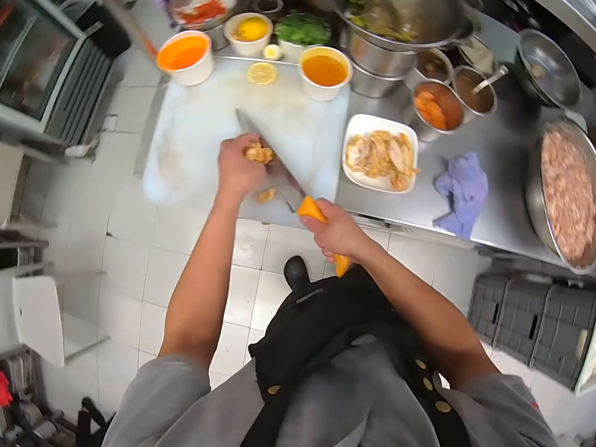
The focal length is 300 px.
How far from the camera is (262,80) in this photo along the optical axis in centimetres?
55.9

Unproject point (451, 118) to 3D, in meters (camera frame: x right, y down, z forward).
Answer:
(0.346, -0.236, 0.564)

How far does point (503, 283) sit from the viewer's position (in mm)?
1186

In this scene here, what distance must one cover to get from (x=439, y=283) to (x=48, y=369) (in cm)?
247.1

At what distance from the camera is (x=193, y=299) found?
0.369m

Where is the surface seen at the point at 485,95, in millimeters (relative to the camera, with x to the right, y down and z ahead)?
(449, -307, 544)

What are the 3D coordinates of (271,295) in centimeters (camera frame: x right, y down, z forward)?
(-12.8, 34.8, 139.6)

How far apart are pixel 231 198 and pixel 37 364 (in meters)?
1.971

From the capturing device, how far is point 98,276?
4.394 feet

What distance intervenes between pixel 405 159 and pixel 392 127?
7.7cm

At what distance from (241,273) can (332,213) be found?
0.999 metres

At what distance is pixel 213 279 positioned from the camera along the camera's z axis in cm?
39.4

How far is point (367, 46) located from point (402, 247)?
44.55 inches

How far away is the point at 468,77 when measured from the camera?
57.3cm

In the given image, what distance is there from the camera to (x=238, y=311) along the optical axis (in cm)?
134.8

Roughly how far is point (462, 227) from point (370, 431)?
1.725ft

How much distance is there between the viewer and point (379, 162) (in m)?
0.563

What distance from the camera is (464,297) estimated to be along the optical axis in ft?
4.502
